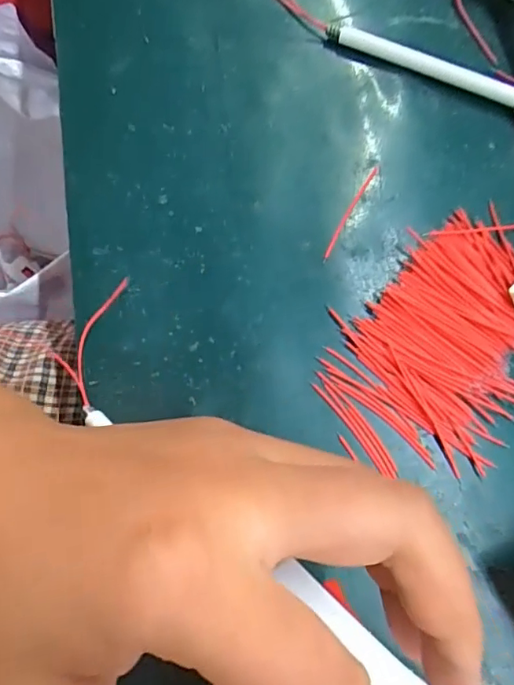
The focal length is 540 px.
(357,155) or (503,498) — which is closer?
(503,498)

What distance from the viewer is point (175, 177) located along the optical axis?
254 mm

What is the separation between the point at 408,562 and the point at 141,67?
25.3cm

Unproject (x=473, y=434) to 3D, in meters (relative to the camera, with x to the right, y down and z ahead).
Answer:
(0.091, 0.039, 0.226)

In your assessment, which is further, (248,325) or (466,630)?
(248,325)

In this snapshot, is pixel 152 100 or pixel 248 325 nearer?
pixel 248 325

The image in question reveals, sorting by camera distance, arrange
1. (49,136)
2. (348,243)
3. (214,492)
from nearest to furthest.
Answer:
(214,492) → (348,243) → (49,136)

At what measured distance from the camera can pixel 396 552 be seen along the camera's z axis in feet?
0.407

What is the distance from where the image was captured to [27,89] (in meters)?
0.544

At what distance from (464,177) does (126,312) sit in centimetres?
17.1

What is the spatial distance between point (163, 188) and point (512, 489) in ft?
0.665

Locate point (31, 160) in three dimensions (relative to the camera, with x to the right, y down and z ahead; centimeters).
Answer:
(-29.2, -23.5, 69.7)

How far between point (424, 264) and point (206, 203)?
10.3cm

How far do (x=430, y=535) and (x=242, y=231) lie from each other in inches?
6.43

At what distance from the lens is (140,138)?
0.260 metres

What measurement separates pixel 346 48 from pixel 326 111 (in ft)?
0.118

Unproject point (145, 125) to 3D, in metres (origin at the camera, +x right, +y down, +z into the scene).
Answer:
(-0.054, -0.105, 0.261)

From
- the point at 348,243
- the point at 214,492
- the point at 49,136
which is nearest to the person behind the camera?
the point at 214,492

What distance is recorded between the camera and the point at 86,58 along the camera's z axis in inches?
10.70

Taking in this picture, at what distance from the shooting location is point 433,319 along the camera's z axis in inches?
9.06

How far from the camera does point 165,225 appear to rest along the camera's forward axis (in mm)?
248

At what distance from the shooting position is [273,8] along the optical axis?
27.3 cm

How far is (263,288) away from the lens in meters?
0.240
